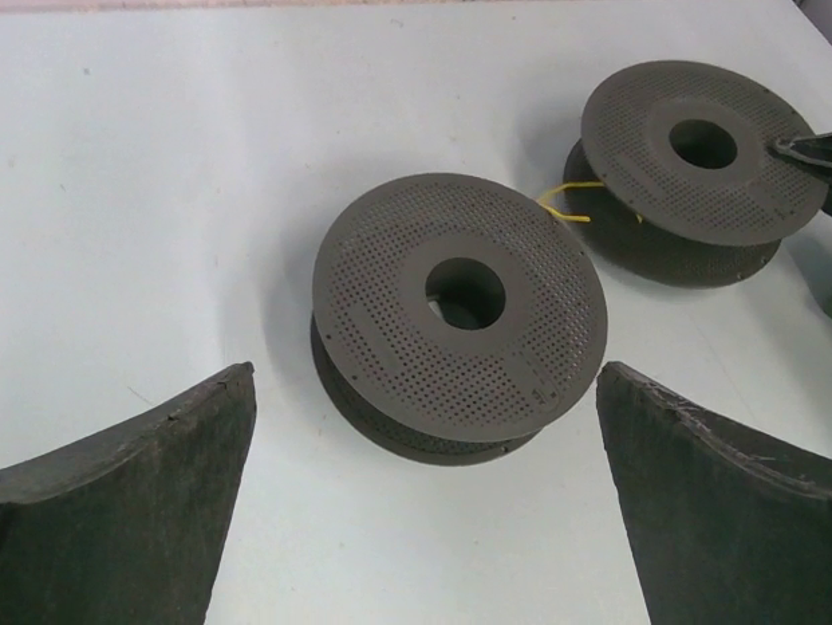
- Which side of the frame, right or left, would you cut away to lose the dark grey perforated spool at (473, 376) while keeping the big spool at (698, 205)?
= left
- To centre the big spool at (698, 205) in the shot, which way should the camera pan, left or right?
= right
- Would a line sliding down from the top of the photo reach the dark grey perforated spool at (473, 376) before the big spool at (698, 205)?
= no
